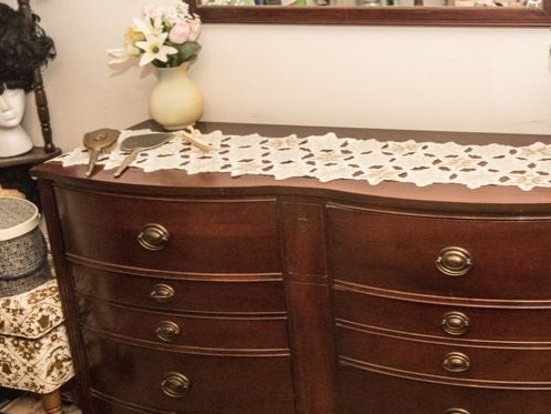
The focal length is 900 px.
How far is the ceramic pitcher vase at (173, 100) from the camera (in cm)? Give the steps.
Edge pixels: (176, 66), (176, 130)
True size ≈ 19.5 cm
Size in pixels = 130 - 66 = 64 px
Distance from the camera = focal length × true size / size in pixels = 900 × 19.5 / 64 = 274.2 cm
